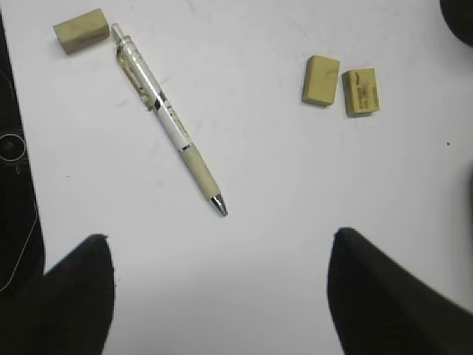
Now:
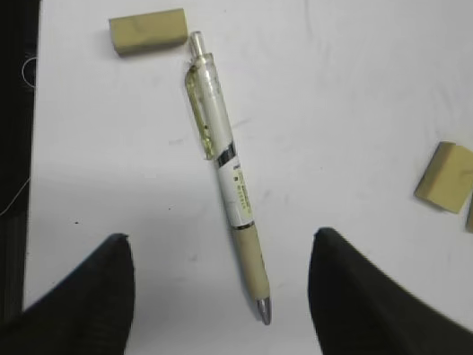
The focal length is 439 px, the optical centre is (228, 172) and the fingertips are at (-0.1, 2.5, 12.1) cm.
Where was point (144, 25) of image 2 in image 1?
[77, 24]
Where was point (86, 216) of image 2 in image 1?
[74, 169]
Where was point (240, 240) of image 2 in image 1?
[187, 157]
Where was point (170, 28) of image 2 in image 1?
[94, 22]
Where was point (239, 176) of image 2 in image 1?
[173, 113]
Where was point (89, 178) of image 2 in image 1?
[68, 142]
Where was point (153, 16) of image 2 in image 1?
[82, 17]
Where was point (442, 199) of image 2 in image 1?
[319, 95]
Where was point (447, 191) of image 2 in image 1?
[320, 89]
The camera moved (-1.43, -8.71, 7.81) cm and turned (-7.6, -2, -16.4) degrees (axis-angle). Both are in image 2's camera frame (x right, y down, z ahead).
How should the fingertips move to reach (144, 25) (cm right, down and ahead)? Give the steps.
Same point in image 1: (77, 24)
Lens distortion: small
Corrected for the turn = (77, 24) rotated by (7.6, 2, 16.4) degrees = (144, -79)
Disparity in y = -79 - 25 = -104 px
Pixels from centre = -79 - 172 = -251 px
Depth = (focal length · move down - pixels from centre · move ahead) / disparity = (439 · (-8.71) - (-251) · 7.81) / (-104) = (-3823.69 - (-1960.31)) / (-104) = -1863.38 / (-104) = 17.9 cm
Right of the camera = (x - centre x) · depth / focal length = (144 - 228) · 17.9 / 439 = -3.4 cm
Down from the camera = (y - centre y) · depth / focal length = (25 - 172) · 17.9 / 439 = -6.0 cm
From the fingertips = (right, down, depth) - fingertips = (-3.4, -6.0, 17.9) - (-0.1, 2.5, 12.1) = (-3.3, -8.5, 5.8) cm
Would the fingertips close on that exact spot? no
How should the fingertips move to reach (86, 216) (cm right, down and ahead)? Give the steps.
Same point in image 1: (74, 169)
Lens distortion: small
Corrected for the turn = (74, 169) rotated by (7.6, 2, 16.4) degrees = (104, 70)
Disparity in y = 70 - 216 = -146 px
Pixels from centre = 70 - 172 = -102 px
Depth = (focal length · move down - pixels from centre · move ahead) / disparity = (439 · (-8.71) - (-102) · 7.81) / (-146) = (-3823.69 - (-796.62)) / (-146) = -3027.07 / (-146) = 20.7 cm
Right of the camera = (x - centre x) · depth / focal length = (86 - 228) · 20.7 / 439 = -6.7 cm
Down from the camera = (y - centre y) · depth / focal length = (216 - 172) · 20.7 / 439 = 2.1 cm
From the fingertips = (right, down, depth) - fingertips = (-6.7, 2.1, 20.7) - (-0.1, 2.5, 12.1) = (-6.6, -0.4, 8.6) cm
Would the fingertips close on that exact spot? no
